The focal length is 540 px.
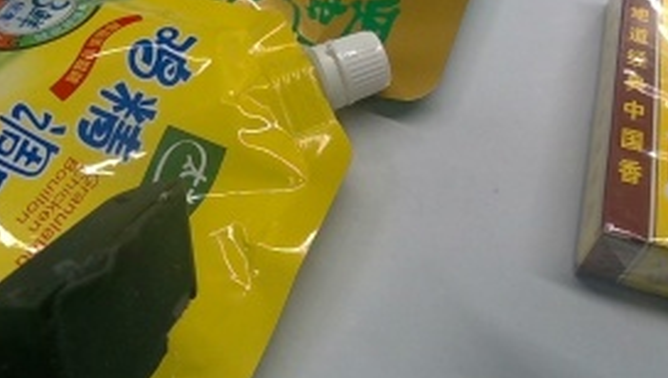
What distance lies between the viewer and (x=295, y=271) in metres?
0.141

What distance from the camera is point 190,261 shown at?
0.302ft

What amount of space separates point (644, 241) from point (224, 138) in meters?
0.114

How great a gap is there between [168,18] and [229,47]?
0.089 feet

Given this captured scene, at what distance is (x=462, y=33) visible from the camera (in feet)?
0.648

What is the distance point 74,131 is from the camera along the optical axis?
0.162 metres

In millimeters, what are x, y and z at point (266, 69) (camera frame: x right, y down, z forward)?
(-20, -36, 164)

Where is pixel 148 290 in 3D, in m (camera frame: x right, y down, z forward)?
(-0.026, 0.014, 0.080)

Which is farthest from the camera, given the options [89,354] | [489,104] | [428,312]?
[489,104]

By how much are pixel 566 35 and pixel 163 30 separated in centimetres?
14.4

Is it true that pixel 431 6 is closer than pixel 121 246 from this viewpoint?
No

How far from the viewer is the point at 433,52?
0.179 meters

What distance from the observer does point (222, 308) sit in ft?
0.447

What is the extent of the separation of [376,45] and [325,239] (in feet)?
0.204

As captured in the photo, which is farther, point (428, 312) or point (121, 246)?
point (428, 312)

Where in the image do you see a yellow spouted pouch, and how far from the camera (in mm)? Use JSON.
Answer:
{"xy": [55, 84], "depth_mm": 167}

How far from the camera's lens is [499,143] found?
0.555 ft

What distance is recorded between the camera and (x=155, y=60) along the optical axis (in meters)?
0.169
